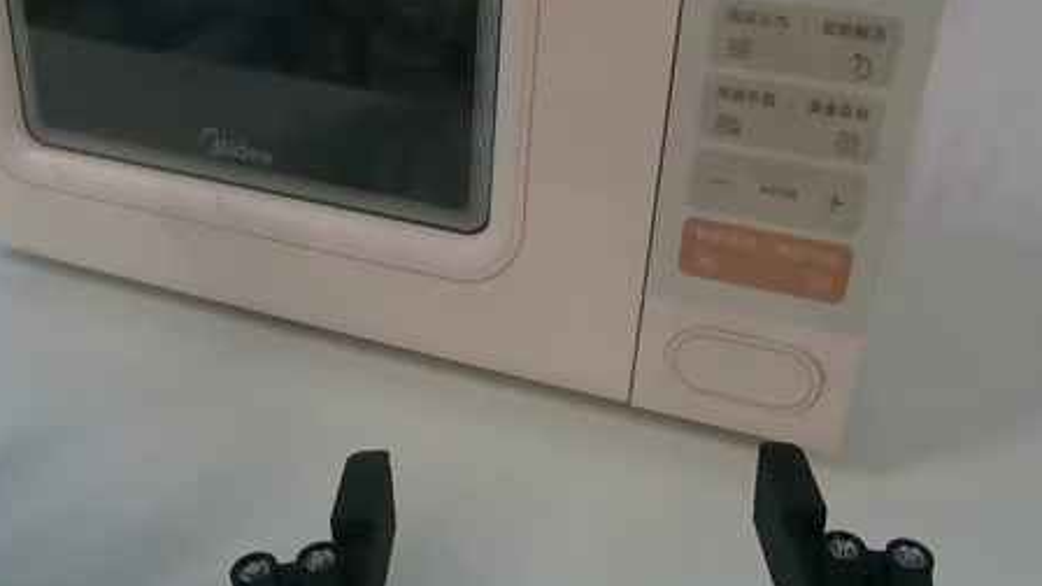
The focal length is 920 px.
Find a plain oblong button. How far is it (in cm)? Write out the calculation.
Location: (745, 370)
Endpoints: (669, 352), (821, 386)
Size in the image = sqrt((821 - 669)^2 + (386 - 352)^2) = 156 px
True size: about 5.6 cm
Distance from the camera = focal length * true size / size in the image = 920 * 5.6 / 156 = 33.0 cm
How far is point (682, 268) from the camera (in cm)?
33.3
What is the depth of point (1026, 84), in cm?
60.1
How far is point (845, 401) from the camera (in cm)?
33.4
